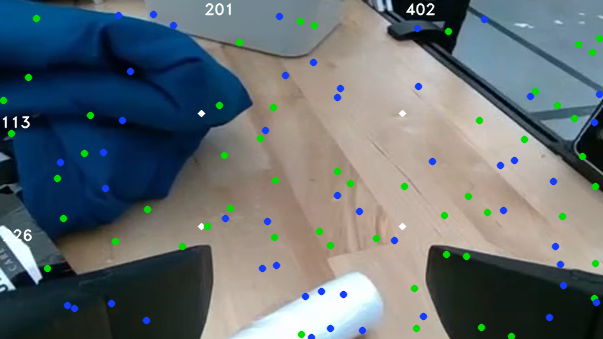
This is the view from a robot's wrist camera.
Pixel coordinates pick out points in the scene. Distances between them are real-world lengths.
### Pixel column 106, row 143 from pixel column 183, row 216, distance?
2 inches

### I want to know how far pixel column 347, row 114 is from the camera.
13 inches

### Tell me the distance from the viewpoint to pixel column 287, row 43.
16 inches

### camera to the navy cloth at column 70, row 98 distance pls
8 inches

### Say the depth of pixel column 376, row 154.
12 inches

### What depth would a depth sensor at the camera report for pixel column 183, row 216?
9 inches

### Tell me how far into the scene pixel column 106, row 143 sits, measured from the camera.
8 inches

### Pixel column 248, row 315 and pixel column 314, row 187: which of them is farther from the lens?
Pixel column 314, row 187

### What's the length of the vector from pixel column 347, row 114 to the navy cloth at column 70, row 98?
8 inches

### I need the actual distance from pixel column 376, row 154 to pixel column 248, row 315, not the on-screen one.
6 inches

